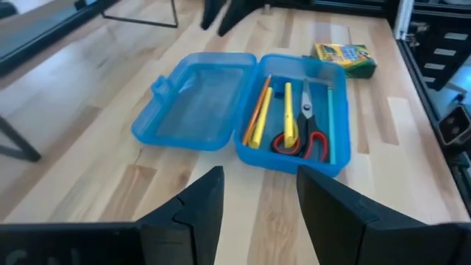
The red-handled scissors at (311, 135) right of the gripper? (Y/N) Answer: Y.
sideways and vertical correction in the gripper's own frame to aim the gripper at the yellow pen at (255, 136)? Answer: Move 1.4 centimetres right and 6.0 centimetres down.
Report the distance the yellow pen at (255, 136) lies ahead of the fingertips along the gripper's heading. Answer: 21.4 centimetres ahead.
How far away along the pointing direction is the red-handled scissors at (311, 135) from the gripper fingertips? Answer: 21.9 centimetres more.
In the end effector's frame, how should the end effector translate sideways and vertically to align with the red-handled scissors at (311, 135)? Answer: Go 9.3 centimetres right and 5.9 centimetres down.
